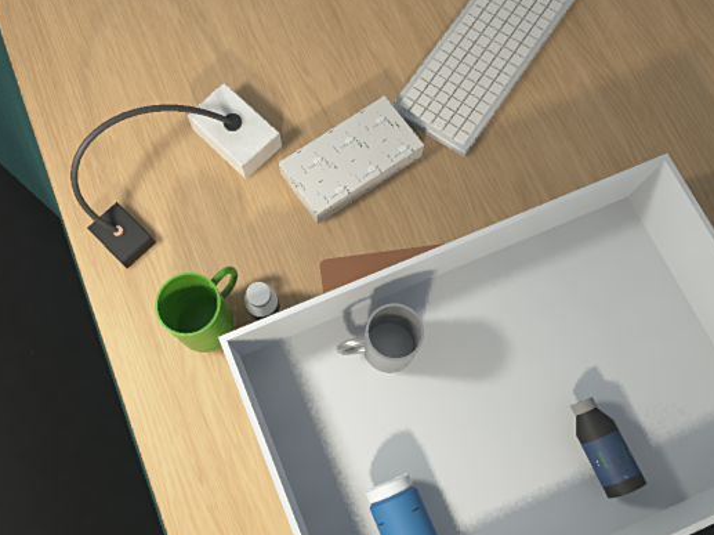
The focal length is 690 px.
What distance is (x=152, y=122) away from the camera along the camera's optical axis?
101.5cm

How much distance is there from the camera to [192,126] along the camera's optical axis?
99.8 cm

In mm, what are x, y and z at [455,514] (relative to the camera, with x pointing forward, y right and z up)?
(865, 122, -309)

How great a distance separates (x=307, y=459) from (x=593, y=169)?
1.878 ft

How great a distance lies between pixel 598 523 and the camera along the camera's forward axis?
86.7 centimetres

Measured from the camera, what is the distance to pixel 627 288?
3.138ft

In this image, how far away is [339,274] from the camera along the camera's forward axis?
95.4 cm

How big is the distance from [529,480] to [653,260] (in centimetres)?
34.8

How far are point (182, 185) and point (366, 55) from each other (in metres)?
0.341

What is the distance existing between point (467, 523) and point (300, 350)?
0.995 ft

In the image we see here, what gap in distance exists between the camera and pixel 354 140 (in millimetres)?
973

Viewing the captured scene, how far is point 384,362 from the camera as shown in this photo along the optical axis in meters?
0.843

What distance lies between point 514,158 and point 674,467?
1.518 feet

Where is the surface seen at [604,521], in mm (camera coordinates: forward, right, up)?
(868, 306, -316)

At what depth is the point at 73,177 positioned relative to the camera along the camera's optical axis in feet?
2.793

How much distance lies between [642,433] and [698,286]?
0.203 meters

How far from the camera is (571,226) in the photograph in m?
0.981

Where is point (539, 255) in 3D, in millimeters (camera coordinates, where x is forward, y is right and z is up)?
(967, 251, 17)
